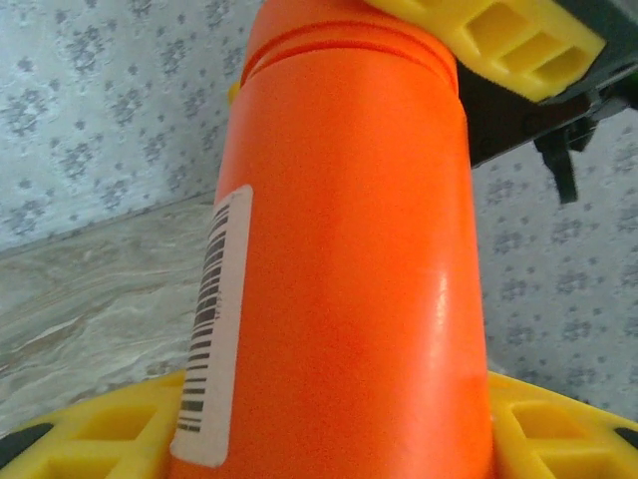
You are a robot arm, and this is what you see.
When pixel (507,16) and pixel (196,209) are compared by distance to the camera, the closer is pixel (507,16).
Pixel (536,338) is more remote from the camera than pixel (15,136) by 290 mm.
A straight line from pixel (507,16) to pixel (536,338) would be 721 mm long.
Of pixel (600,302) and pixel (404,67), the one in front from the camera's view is pixel (404,67).
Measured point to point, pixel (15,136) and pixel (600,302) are 805 mm apart.
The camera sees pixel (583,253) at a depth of 601 mm.
